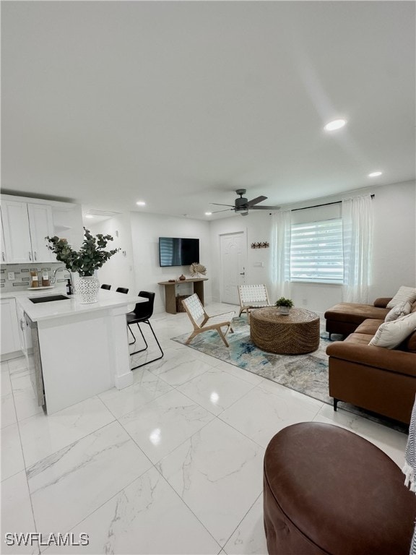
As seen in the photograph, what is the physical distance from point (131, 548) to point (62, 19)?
2.58m

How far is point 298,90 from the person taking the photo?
5.21 ft

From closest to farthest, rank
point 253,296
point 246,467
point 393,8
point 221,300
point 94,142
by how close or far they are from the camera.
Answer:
point 393,8, point 246,467, point 94,142, point 253,296, point 221,300

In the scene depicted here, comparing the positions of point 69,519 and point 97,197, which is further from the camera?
point 97,197

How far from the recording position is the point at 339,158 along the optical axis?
2.76 meters

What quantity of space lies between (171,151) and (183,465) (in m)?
2.80

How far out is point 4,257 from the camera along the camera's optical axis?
11.3ft

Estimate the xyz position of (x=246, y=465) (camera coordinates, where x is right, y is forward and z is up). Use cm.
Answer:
(26, 151, -126)

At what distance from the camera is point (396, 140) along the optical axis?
2354mm

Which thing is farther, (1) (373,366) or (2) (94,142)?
(2) (94,142)

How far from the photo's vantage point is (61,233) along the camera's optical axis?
4383mm

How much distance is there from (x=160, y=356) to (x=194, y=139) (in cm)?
272

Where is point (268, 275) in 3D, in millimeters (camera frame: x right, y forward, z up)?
(1563, 5801, 47)

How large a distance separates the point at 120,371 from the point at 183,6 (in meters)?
2.81

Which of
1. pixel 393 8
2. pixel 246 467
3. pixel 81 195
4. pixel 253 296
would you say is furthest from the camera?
pixel 253 296

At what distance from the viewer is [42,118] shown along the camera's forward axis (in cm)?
181

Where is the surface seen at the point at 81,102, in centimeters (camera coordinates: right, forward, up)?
(-93, 165, 129)

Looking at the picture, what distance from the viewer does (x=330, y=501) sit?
0.82m

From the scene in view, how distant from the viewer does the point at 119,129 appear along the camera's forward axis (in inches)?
78.6

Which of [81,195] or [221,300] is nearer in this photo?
[81,195]

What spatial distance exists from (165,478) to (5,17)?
103 inches

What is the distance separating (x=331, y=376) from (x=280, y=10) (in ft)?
8.01

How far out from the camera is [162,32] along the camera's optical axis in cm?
115
